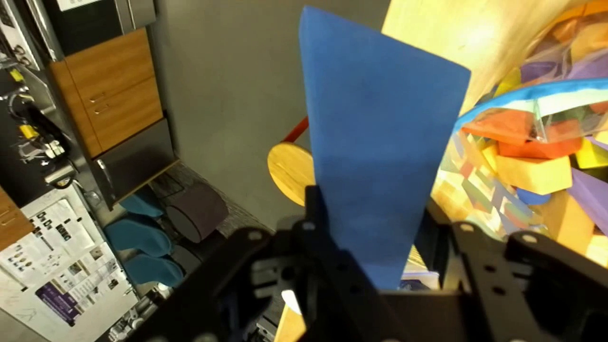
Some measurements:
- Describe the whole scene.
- A black gripper holds a blue block in front of a wooden surface, where a clear plastic bag of colourful blocks lies on the right. On the left is a grey floor with wood-fronted cabinets, teal chairs and a whiteboard with papers on it. The view appears tilted.
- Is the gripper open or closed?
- Closed around a blue block.
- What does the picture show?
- A black gripper holding a blue block beside a clear bag of colourful blocks, with a room in the background.
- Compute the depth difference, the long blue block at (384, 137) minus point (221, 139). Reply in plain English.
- Depth difference is -301.5 cm.
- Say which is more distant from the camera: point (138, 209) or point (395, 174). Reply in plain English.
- Point (138, 209) lies farther out.
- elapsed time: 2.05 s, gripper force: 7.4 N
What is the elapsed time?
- 2.05 s
